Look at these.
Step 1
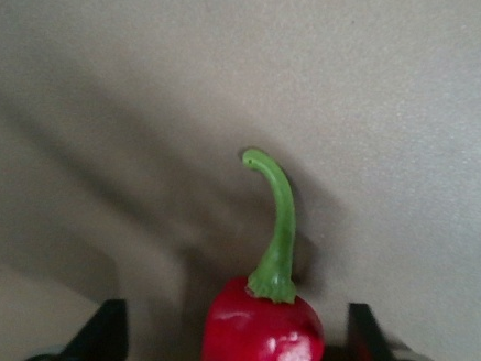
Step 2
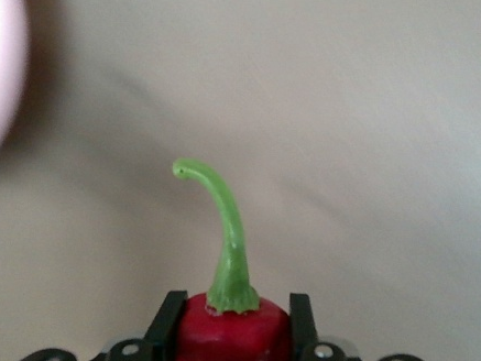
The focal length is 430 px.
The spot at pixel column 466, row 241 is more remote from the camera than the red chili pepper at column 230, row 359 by eleven centimetres.
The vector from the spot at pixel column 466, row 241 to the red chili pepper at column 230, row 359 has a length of seventeen centimetres.
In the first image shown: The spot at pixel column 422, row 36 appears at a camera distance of thirteen centimetres.
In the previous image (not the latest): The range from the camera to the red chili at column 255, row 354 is thirteen centimetres.
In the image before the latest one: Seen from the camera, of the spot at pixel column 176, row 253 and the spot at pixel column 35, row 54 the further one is the spot at pixel column 176, row 253.
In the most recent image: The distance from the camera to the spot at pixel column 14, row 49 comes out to twenty centimetres.
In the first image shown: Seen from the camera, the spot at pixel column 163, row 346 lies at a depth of seventeen centimetres.
